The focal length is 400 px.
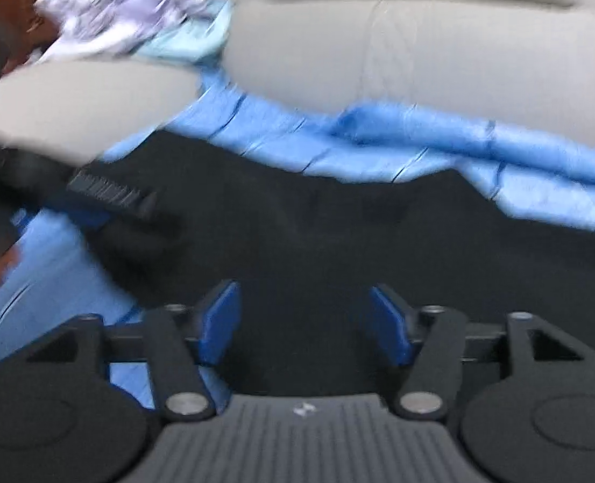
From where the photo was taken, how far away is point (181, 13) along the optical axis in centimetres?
71.4

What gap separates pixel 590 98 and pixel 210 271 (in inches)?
19.46

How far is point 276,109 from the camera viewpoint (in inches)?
23.10

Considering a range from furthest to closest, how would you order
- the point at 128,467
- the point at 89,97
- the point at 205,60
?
the point at 205,60 > the point at 89,97 > the point at 128,467

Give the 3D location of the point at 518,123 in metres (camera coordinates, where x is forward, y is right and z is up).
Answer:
(0.449, 0.283, 0.143)

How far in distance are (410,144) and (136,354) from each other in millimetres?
486

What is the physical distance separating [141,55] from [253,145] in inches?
12.53

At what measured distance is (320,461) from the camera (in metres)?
0.05

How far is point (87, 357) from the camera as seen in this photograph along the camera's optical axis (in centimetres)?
7.3

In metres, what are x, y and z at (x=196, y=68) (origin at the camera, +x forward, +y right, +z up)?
(0.676, -0.186, 0.310)

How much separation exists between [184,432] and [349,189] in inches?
11.22

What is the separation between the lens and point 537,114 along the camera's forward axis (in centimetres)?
43.5

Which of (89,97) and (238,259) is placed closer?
(238,259)

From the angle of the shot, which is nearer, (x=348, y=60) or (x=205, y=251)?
(x=205, y=251)

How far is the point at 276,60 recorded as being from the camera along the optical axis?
62.3 centimetres

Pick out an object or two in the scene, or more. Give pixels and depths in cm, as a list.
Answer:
- grey sofa (472, 27): 45.4 cm

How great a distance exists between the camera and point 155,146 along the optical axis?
0.38 m

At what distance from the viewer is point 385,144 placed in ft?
1.75
